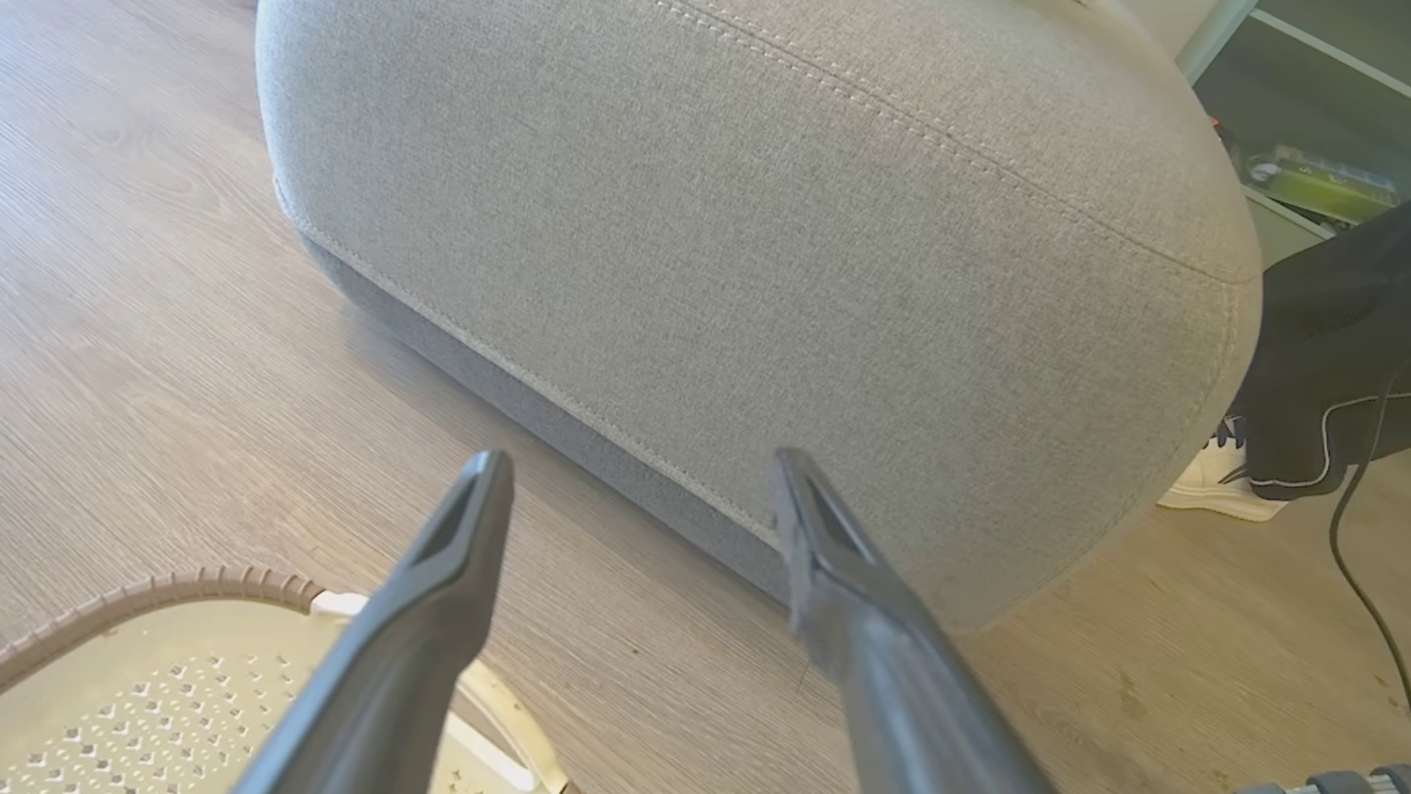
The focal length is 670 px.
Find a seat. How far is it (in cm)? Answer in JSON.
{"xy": [745, 195], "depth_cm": 28.9}
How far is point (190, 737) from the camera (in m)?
0.279
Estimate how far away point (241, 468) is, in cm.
43.9
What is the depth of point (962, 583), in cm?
34.1
